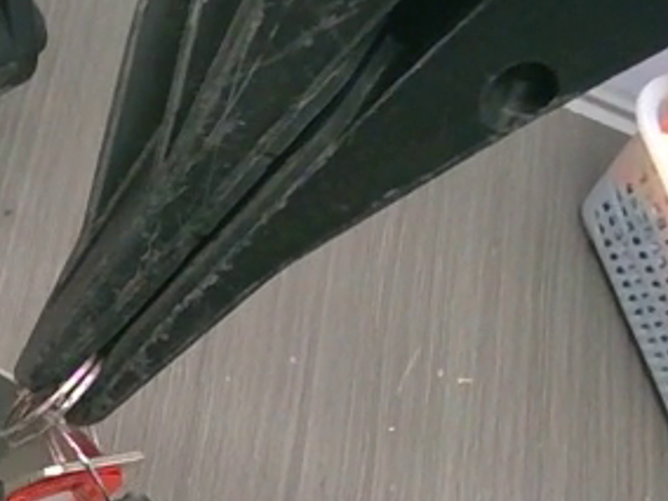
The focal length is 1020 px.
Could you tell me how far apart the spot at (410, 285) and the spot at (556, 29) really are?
55.3 centimetres
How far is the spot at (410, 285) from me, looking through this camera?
68.5 centimetres
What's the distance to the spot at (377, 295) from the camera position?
66.9 centimetres
